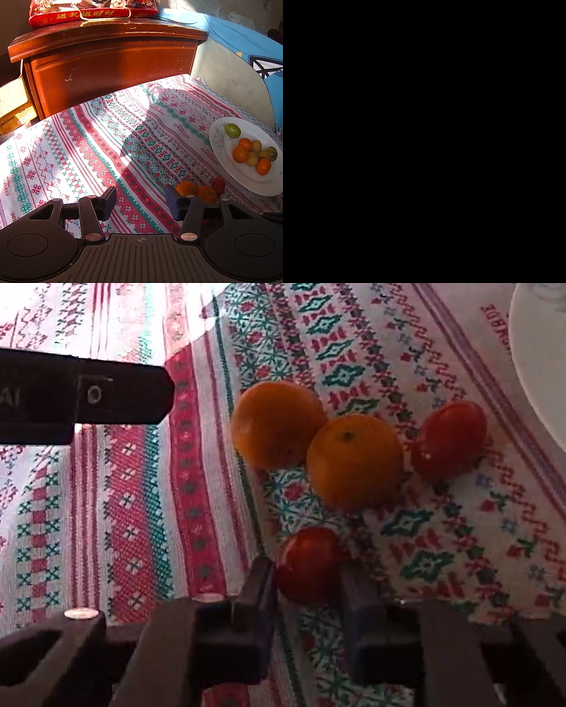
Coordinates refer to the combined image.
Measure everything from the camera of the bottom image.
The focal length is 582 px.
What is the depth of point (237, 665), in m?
0.091
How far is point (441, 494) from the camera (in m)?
0.182
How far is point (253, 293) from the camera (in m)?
0.273
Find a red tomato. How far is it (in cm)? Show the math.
Position in the image: (449, 438)
Edges: (418, 473), (483, 410)
Size in the image = √((483 − 418)² + (473 − 410)²) = 91 px
Actual size ≈ 2.9 cm
Distance = focal length × actual size ÷ size in the image = 582 × 2.9 ÷ 91 = 18.5 cm
